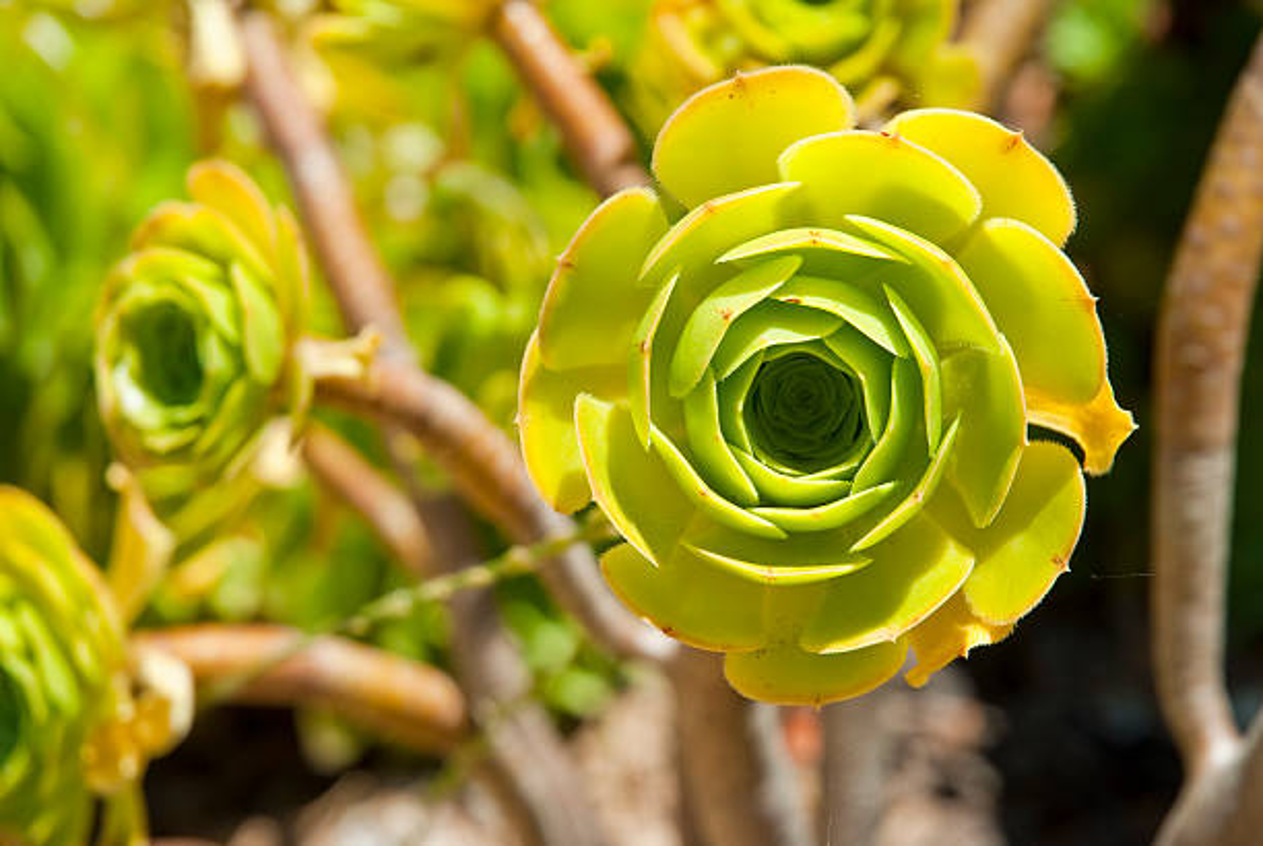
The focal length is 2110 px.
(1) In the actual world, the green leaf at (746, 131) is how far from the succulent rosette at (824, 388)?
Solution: The estimated distance from the succulent rosette at (824, 388) to the green leaf at (746, 131) is 2.5 inches.
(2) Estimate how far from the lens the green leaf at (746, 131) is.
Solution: Relative to the camera, the green leaf at (746, 131) sits at a depth of 19.5 inches.
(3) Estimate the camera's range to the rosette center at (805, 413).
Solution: From where the picture was taken, the rosette center at (805, 413) is about 19.4 inches away.
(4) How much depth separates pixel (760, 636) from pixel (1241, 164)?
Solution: Pixel (1241, 164) is farther from the camera than pixel (760, 636) by 6.9 inches.
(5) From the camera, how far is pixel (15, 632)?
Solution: The camera sees pixel (15, 632) at a depth of 26.7 inches.
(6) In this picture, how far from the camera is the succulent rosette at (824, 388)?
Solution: Seen from the camera, the succulent rosette at (824, 388) lies at a depth of 19.4 inches.
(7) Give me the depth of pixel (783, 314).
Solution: The scene depth at pixel (783, 314) is 18.7 inches.
